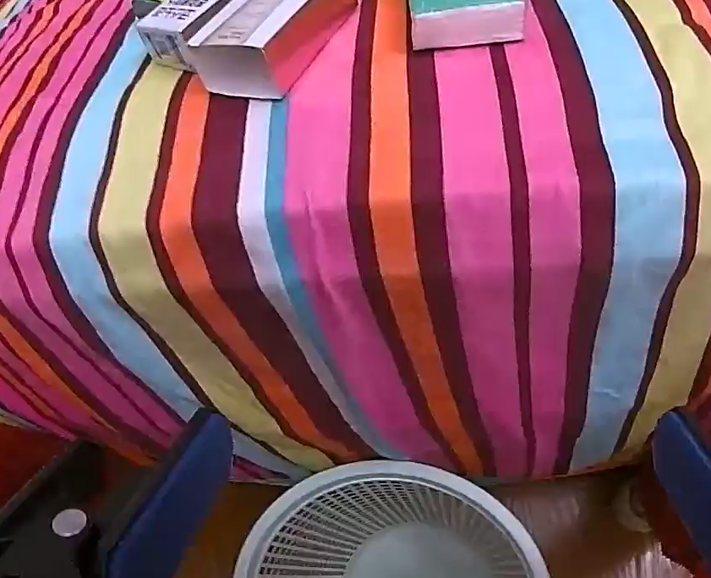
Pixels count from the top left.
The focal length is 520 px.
Is the surface at [60, 221] in front of the surface at [645, 77], as seen from the camera?

No.

Depth to the surface at [392, 38], please. (Unit: cm) Answer in a sentence.

The depth of the surface at [392, 38] is 21.5 cm.

How far from the surface at [342, 361] is the surface at [645, 77]? (Unit: cm) Answer in a sentence.

The distance of the surface at [645, 77] from the surface at [342, 361] is about 18.8 cm.

Please identify which of the surface at [274, 349] and the surface at [358, 76] is nearest the camera. Answer in a sentence.

Of the surface at [274, 349] and the surface at [358, 76], the one in front from the camera's view is the surface at [358, 76].

I need to know which is nearer the camera, the surface at [342, 361] or the surface at [465, 305]. Answer in a sentence.

Of the surface at [342, 361] and the surface at [465, 305], the lower depth value goes to the surface at [465, 305].

What is the Euclidean distance between the surface at [392, 38] and the surface at [358, 76]? (Unit: cm) Answer in a sentence.

As the crow flies, the surface at [392, 38] to the surface at [358, 76] is 2.9 cm.

